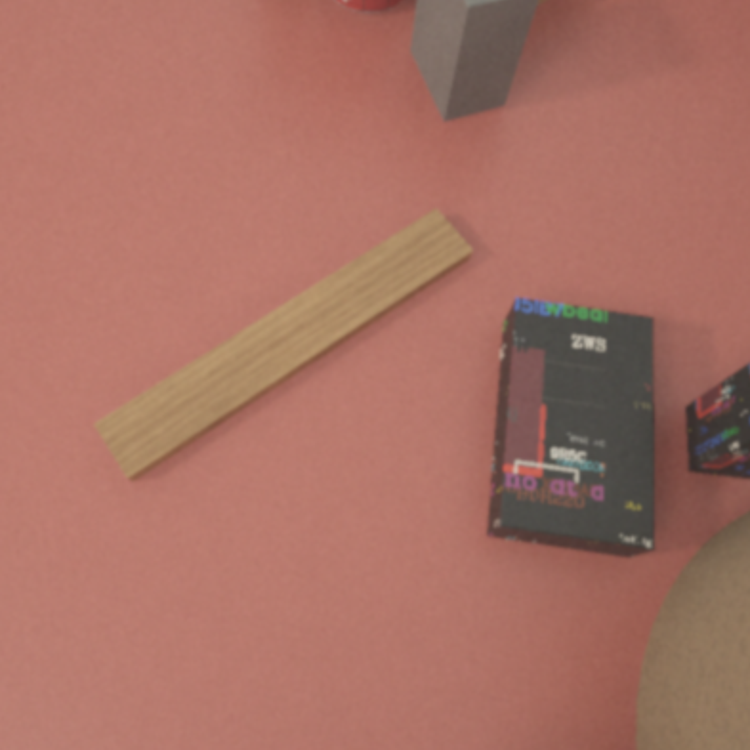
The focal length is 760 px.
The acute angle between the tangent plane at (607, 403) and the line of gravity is 90°.
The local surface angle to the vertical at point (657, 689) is 2°.
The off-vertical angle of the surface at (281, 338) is 90°.
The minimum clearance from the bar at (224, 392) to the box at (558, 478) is 38 millimeters.
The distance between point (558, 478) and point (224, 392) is 157 millimeters.
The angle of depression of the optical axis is 70°.
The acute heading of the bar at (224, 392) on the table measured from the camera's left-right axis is 37°.
